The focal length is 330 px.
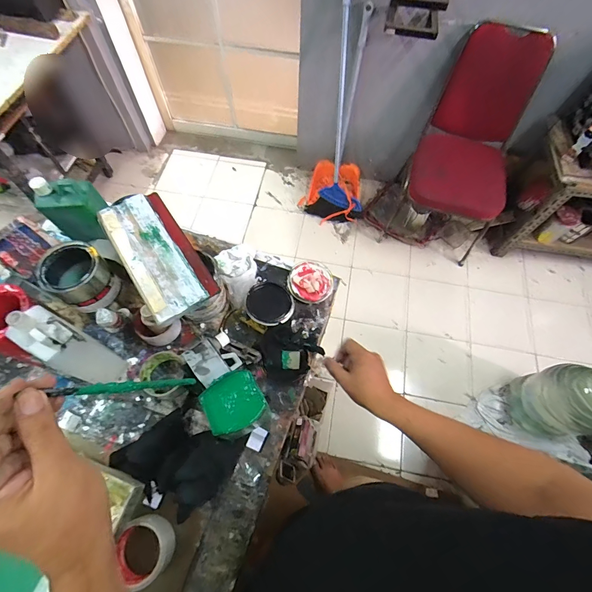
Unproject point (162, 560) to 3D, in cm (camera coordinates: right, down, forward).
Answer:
(-20.9, 41.4, 51.9)

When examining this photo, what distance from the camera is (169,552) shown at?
0.538 meters

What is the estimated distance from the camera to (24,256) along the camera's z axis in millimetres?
629

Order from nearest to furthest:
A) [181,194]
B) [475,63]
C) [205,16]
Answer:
[475,63]
[205,16]
[181,194]

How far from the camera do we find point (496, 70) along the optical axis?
131.7 cm

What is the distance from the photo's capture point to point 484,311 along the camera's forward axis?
1.605m

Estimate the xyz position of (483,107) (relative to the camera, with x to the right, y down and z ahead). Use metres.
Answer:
(0.821, -0.827, 1.454)

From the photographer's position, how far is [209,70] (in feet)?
6.134

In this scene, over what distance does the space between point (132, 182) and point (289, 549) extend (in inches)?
85.74

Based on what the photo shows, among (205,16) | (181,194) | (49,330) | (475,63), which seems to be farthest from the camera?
(181,194)

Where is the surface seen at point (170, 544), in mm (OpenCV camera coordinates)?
(-207, 412, 549)

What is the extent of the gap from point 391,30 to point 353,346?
1.378 metres

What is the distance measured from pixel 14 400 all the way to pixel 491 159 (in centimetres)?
170.5

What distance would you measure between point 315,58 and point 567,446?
1996mm

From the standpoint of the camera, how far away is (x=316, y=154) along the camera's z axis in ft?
6.314

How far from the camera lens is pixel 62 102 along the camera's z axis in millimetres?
1790

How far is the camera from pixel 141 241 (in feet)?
2.014

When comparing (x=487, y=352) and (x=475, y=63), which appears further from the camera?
(x=487, y=352)

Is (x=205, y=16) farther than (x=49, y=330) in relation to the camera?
Yes

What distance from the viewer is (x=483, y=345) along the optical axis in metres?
1.641

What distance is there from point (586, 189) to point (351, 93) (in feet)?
3.557

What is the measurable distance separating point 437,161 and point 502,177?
0.274 meters

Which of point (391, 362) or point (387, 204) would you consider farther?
point (387, 204)
